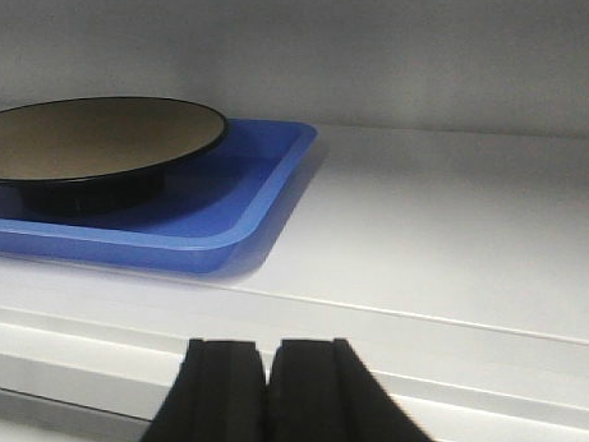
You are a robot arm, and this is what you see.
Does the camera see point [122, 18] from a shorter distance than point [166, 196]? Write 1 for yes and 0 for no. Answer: 0
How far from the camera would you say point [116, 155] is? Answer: 0.516 meters
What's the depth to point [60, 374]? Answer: 0.319 meters
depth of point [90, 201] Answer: 0.459 meters
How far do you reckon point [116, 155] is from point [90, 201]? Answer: 0.069 meters
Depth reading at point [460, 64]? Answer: 0.634 meters
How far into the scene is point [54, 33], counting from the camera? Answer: 0.748 meters
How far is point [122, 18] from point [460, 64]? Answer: 0.377 meters
